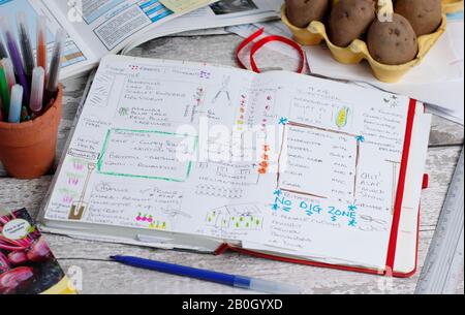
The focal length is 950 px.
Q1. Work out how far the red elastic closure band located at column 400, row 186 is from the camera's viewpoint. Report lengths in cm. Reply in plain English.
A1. The z-distance from the camera to the red elastic closure band located at column 400, row 186 is 75.3 cm.

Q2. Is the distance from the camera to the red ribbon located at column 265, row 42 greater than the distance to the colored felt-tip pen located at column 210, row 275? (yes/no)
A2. Yes

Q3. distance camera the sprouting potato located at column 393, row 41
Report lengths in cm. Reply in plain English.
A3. The sprouting potato located at column 393, row 41 sits 80.8 cm from the camera.

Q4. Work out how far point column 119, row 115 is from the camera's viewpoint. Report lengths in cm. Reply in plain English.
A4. Point column 119, row 115 appears at a camera distance of 78.0 cm.

